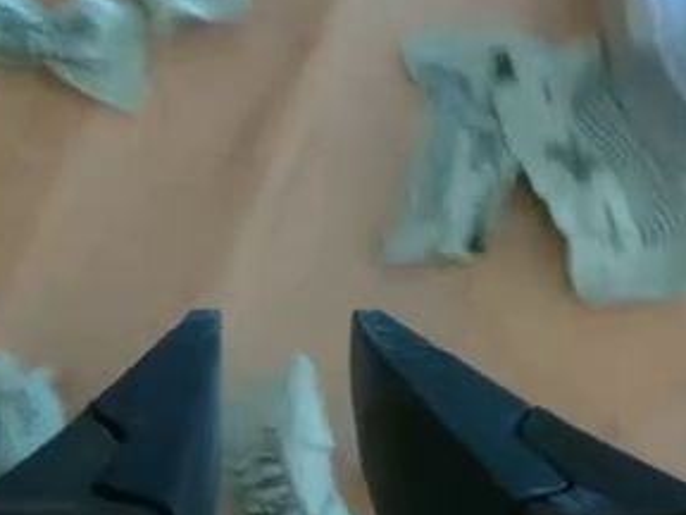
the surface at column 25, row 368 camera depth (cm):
15.0
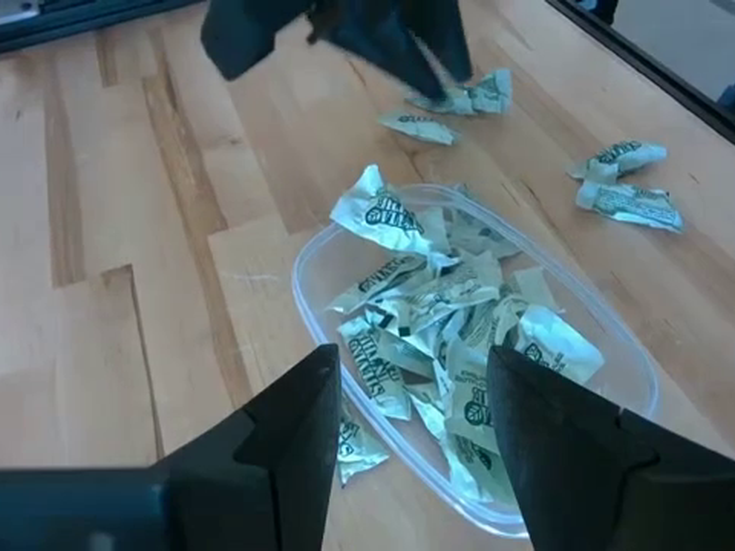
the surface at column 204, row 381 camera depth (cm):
23.4
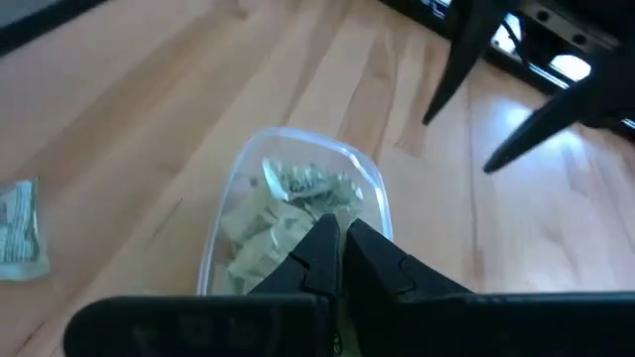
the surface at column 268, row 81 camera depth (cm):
29.4
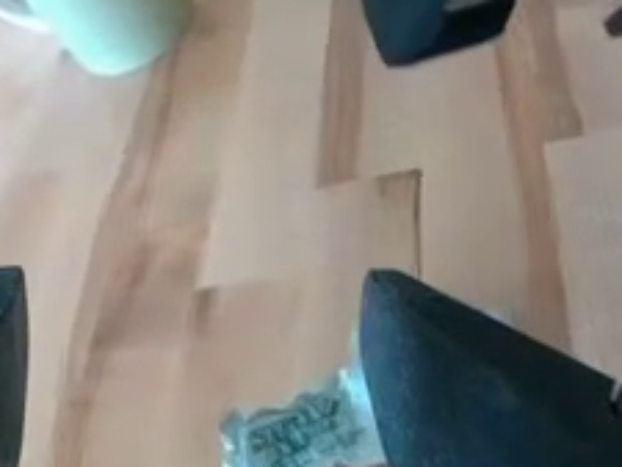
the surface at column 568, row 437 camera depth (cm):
7.3
